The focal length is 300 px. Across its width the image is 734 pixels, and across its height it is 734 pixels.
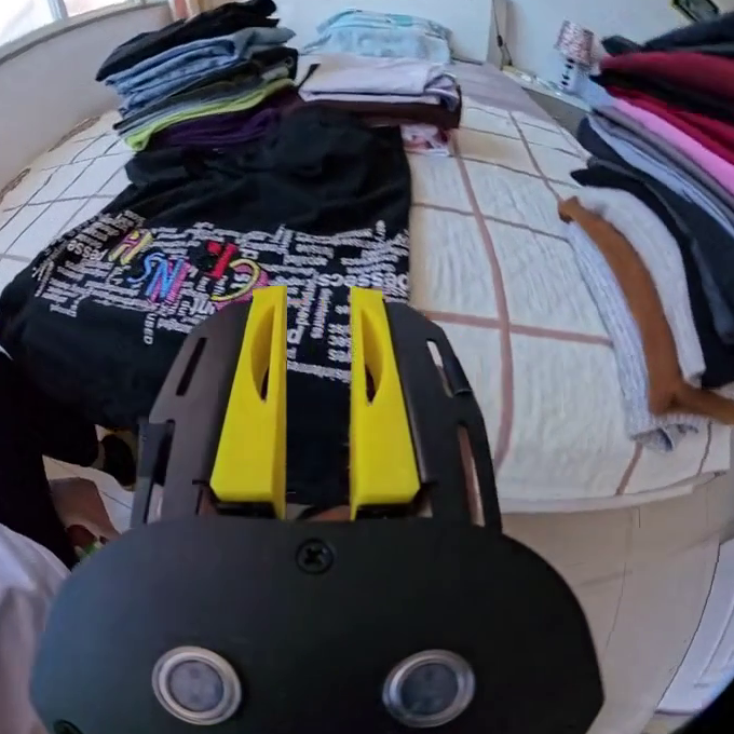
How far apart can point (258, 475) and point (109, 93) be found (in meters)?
1.834

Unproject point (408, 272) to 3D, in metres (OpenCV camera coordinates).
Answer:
(0.046, -0.100, 0.314)

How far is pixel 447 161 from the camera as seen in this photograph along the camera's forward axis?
442 mm

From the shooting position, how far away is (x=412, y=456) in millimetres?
71

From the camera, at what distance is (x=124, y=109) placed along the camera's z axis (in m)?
0.339

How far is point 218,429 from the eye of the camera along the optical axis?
68mm

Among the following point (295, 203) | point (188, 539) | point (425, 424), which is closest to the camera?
point (188, 539)

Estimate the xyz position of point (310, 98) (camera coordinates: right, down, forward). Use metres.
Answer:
(-0.079, -0.438, 0.367)

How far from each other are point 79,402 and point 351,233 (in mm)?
410

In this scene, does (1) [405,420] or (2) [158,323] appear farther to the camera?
(2) [158,323]

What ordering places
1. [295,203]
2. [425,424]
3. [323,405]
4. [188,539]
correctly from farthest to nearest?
[295,203] > [323,405] > [425,424] > [188,539]

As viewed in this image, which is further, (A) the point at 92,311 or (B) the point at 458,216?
(B) the point at 458,216

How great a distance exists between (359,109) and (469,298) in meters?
0.366

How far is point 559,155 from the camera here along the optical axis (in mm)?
533

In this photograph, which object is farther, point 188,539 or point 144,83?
point 144,83

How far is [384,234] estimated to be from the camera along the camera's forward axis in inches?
12.24

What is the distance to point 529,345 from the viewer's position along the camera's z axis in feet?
0.943

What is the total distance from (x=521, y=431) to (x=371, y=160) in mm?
378

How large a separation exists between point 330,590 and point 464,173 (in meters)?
0.550

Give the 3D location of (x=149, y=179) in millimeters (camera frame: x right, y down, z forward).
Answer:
(-329, -283, 326)

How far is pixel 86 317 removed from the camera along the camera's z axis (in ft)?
0.827

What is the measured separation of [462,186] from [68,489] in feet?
3.017

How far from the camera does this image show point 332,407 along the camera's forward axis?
0.238 meters
